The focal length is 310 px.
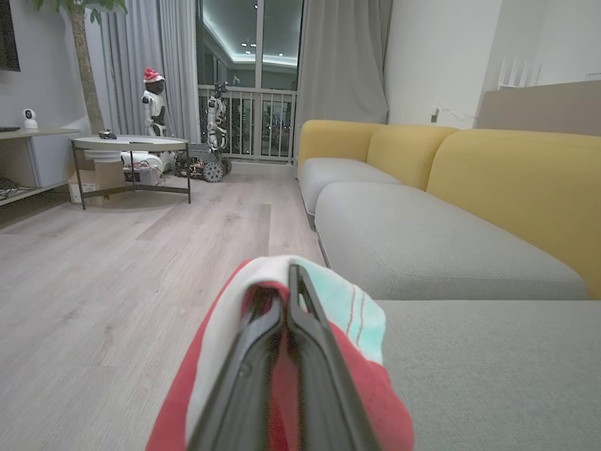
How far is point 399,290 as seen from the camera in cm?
74.6

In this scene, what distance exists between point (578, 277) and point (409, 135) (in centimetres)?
147.0

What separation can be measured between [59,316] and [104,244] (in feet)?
2.110

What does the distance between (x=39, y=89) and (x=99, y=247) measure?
168.8 cm

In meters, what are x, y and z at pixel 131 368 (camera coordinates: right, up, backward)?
(-0.468, -0.398, -0.838)

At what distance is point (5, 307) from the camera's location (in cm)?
102.9

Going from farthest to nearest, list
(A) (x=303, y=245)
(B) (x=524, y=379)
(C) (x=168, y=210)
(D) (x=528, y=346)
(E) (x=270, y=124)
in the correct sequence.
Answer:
(E) (x=270, y=124) → (C) (x=168, y=210) → (A) (x=303, y=245) → (D) (x=528, y=346) → (B) (x=524, y=379)

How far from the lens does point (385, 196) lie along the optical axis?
139.3cm

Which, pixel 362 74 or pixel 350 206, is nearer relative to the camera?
pixel 350 206

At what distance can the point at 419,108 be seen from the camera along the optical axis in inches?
107.63

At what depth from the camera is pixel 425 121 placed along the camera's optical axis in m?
2.599

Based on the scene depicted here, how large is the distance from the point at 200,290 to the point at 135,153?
2.307 meters

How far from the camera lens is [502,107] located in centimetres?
165.1

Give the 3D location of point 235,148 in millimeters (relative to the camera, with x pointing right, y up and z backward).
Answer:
(-857, 1018, -4098)

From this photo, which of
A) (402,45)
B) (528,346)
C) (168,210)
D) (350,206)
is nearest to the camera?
(528,346)

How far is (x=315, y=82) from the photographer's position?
3591 mm

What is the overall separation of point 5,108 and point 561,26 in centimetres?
344.5

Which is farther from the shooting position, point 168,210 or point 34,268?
point 168,210

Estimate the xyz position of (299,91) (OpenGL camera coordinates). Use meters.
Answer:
(-0.012, 1.560, -3.641)

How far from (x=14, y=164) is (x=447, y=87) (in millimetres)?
2957

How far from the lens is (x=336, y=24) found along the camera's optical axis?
3421 millimetres

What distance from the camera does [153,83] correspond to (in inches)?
117.79

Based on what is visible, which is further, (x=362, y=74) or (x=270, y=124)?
(x=270, y=124)
